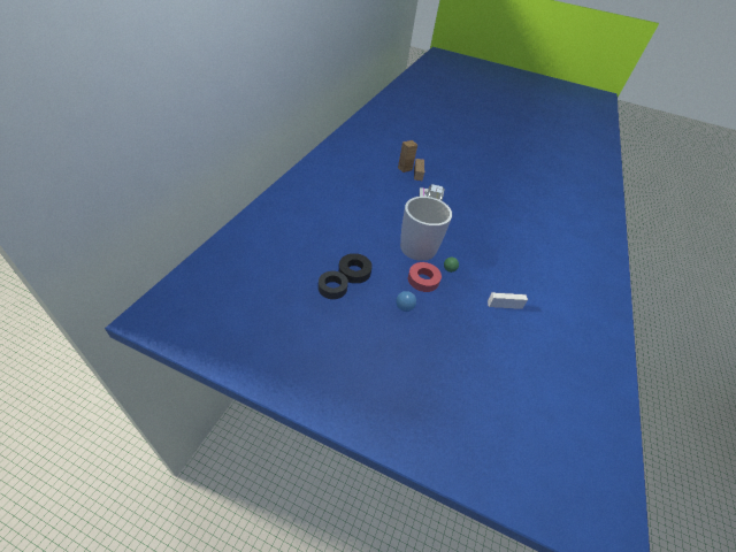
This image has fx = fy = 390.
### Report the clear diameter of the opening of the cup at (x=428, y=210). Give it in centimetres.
8.5 cm

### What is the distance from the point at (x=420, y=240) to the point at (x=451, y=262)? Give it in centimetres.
7.8 cm

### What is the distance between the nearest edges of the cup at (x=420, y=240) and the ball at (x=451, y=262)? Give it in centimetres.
2.8 cm

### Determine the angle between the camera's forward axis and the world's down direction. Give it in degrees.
44°

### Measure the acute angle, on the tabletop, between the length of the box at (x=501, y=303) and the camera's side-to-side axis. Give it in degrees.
1°

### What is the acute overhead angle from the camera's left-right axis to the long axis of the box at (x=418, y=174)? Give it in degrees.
85°

